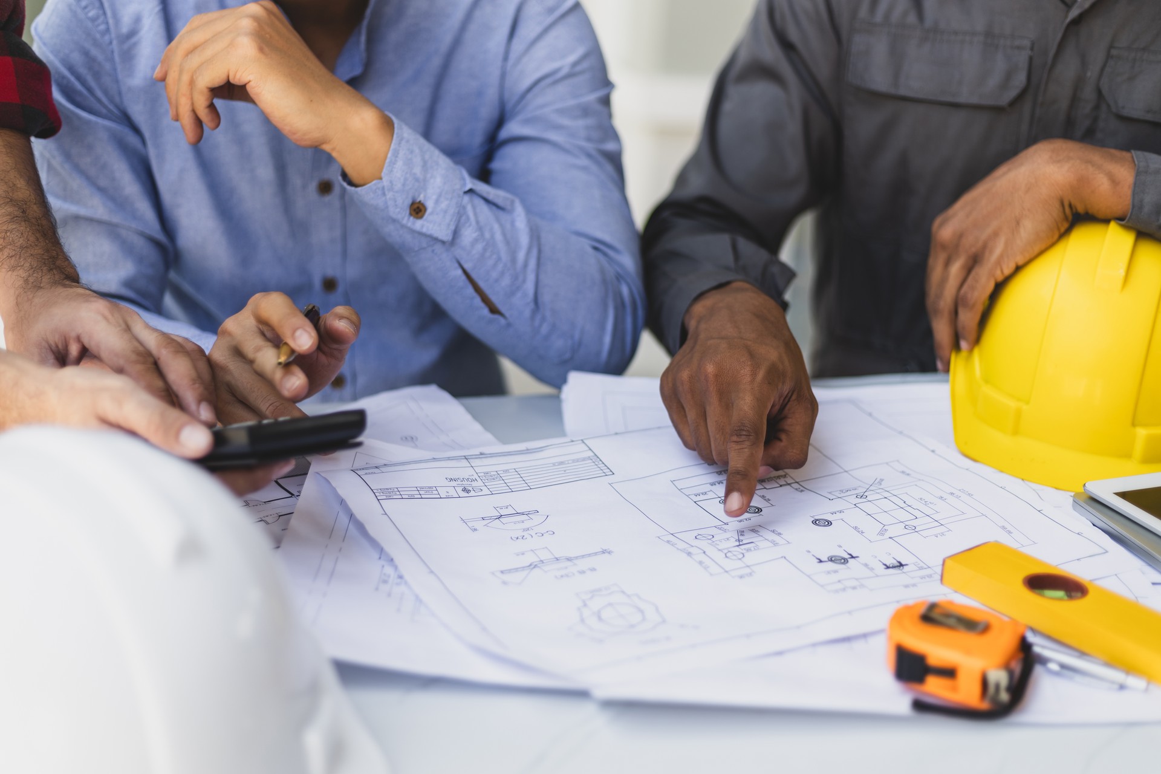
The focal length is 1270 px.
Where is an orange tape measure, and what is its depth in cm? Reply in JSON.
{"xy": [959, 658], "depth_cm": 66.8}
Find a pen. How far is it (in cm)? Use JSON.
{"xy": [1082, 665], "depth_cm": 70.3}
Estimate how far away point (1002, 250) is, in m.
0.966
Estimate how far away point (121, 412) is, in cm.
67.2
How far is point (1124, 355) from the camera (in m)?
0.885
